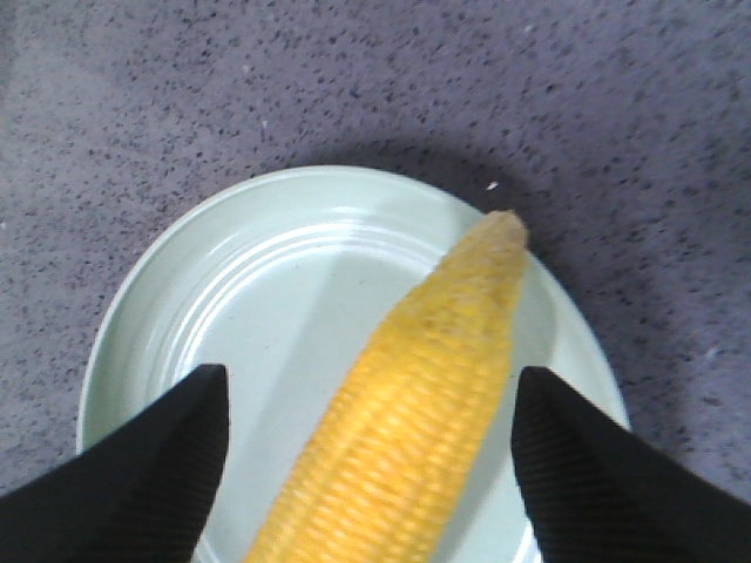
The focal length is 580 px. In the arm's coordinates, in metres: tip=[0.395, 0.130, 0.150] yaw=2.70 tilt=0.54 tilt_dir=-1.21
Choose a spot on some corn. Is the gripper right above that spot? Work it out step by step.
Corn: pixel (371, 492)
Going straight down, the gripper lands at: (421, 381)
Error right in the image ≈ -0.012 m
Error up in the image ≈ -0.029 m
Image right, in the arm's axes = (cos(yaw), sin(yaw)) = (cos(2.70), sin(2.70)) = (-0.904, 0.427)
Image up, in the arm's axes = (-sin(yaw), cos(yaw)) = (-0.427, -0.904)
Move = error right · image right + error up · image up = -0.012 · (-0.904, 0.427) + (-0.029) · (-0.427, -0.904) = (0.023, 0.021) m
New position = tip + move = (0.395, 0.130) + (0.023, 0.021) = (0.418, 0.151) m
Length of the move = √(0.023² + 0.021²) = 0.031 m
Lined up (within 0.02 m)? 0.031 ≥ 0.02, so no
